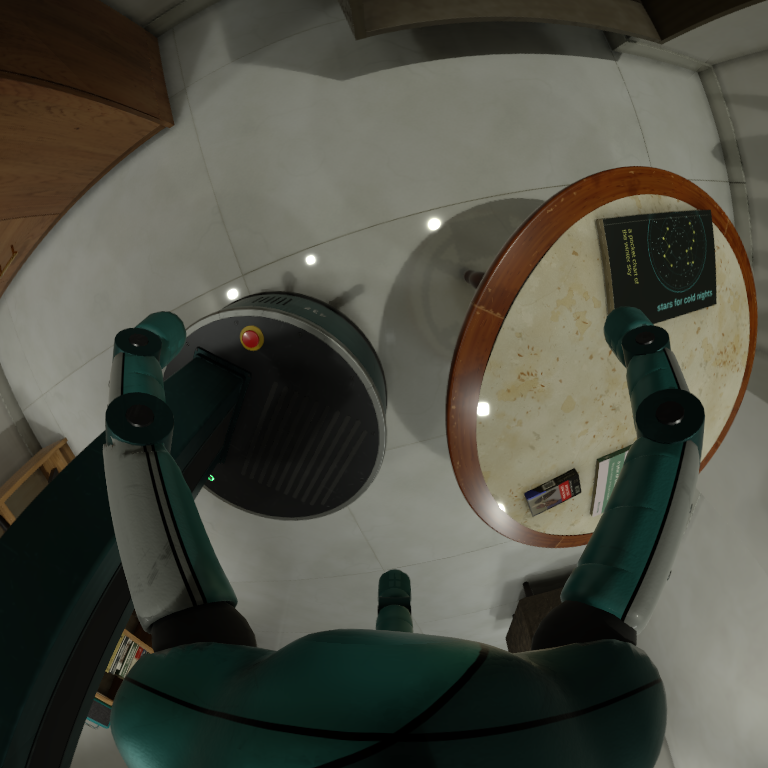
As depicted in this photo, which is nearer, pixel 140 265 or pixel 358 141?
pixel 358 141

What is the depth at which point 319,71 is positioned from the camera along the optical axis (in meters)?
0.539

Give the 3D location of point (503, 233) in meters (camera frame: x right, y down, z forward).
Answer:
(0.290, -0.365, 0.713)

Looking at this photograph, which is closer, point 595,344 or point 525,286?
point 525,286

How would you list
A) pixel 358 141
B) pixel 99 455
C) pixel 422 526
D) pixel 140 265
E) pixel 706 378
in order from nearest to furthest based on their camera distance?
pixel 99 455, pixel 706 378, pixel 358 141, pixel 140 265, pixel 422 526

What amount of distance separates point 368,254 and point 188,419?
1.765 feet

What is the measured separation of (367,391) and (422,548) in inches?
33.35

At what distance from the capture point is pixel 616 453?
0.416 meters

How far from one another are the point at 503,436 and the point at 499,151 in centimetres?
67.4

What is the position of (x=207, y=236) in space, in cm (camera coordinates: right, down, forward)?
(-45.2, -37.8, 71.0)

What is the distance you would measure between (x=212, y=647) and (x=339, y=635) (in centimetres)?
2.4

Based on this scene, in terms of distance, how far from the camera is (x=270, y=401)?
0.622m

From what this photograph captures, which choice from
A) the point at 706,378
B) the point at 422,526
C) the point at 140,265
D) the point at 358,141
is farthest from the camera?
the point at 422,526

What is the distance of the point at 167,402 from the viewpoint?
42.6cm

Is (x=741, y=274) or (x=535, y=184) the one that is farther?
(x=535, y=184)

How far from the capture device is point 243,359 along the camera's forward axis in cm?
58.7

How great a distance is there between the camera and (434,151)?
635 mm

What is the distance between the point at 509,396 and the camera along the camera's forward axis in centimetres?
38.1

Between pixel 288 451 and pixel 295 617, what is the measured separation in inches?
55.31

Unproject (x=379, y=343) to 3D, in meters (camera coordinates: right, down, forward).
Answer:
(-0.011, -0.102, 0.833)

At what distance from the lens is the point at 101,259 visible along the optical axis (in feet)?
2.326

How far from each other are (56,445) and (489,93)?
1983mm

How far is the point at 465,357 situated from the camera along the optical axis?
36.1cm
